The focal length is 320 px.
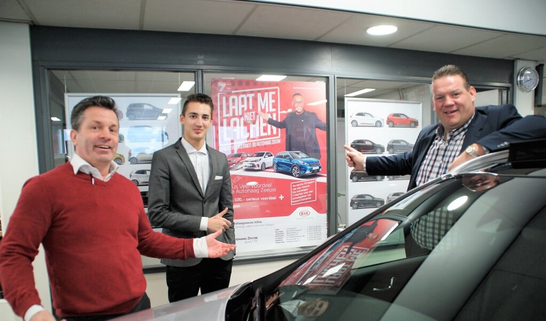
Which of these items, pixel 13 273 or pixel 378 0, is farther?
pixel 378 0

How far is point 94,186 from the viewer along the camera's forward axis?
137cm

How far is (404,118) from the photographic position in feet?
12.9

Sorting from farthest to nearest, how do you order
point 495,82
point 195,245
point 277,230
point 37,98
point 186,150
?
point 495,82, point 277,230, point 37,98, point 186,150, point 195,245

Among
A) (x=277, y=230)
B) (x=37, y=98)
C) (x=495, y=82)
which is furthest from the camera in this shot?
(x=495, y=82)

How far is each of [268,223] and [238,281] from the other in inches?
26.3

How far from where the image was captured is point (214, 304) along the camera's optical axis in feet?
3.91

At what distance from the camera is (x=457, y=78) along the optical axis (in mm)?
1617

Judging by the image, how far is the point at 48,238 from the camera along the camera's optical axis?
127 centimetres

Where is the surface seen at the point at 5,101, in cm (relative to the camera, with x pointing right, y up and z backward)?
(-222, 49, -263)

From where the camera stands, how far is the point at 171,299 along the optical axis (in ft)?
7.23

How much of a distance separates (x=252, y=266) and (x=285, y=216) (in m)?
0.63

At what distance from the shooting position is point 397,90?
3926mm

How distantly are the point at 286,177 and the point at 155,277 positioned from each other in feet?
5.37

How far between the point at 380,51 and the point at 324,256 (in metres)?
3.04

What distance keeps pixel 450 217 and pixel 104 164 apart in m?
1.42

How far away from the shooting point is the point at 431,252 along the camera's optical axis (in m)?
1.12

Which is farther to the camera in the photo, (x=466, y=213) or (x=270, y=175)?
(x=270, y=175)

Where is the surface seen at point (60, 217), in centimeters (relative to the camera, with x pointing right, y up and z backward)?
(-84, -23, -126)

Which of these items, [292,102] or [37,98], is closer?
[37,98]

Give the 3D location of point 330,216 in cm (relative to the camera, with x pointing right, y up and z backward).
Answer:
(64, -63, -356)

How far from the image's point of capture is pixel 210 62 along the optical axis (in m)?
3.12

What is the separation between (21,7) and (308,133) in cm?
268
